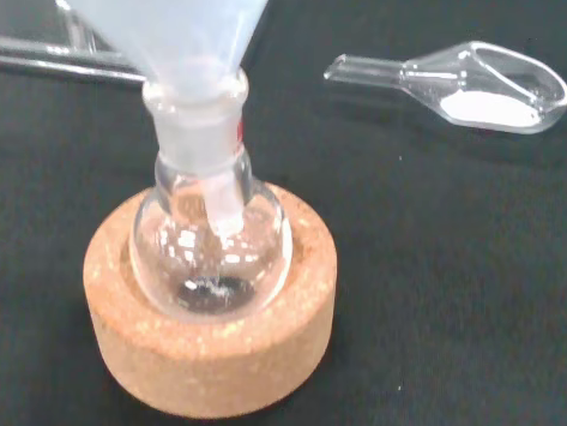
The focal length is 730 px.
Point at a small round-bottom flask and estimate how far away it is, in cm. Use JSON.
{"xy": [211, 241], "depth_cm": 20.5}
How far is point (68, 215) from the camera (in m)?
0.283
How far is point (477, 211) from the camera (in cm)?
28.6
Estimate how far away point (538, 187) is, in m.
0.296
